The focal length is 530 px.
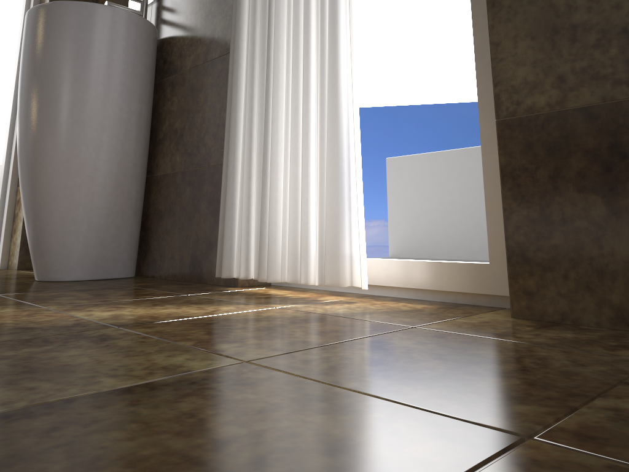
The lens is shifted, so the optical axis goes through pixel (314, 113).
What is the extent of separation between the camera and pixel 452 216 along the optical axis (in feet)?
12.8

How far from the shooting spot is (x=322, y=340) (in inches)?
29.1

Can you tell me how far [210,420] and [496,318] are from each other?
2.15 ft

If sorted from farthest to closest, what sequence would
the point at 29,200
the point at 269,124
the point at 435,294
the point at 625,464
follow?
the point at 29,200 > the point at 269,124 > the point at 435,294 > the point at 625,464

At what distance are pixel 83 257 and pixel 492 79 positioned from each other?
4.52 ft

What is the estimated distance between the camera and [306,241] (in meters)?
1.26

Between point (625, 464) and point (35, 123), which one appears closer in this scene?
point (625, 464)

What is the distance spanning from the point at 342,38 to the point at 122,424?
1.01 meters

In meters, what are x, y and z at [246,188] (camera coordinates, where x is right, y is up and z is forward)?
(-0.19, -0.20, 1.43)

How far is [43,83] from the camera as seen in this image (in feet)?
5.61

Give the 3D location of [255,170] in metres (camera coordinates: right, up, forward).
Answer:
(-0.16, -0.15, 1.43)

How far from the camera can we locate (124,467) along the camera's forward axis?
33 cm

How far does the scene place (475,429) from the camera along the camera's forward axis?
40 cm

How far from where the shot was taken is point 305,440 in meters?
0.38

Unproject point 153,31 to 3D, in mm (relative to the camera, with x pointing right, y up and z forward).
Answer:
(-591, 301, 1945)

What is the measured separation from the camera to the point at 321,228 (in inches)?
48.5

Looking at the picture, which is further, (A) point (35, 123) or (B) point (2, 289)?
(A) point (35, 123)

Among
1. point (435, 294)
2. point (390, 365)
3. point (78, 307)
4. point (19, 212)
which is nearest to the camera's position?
point (390, 365)

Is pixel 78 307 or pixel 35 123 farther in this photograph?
pixel 35 123

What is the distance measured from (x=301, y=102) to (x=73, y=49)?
2.79 ft

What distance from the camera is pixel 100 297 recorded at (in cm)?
126

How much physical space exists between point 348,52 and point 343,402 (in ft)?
3.09

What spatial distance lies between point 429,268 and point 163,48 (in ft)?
4.38
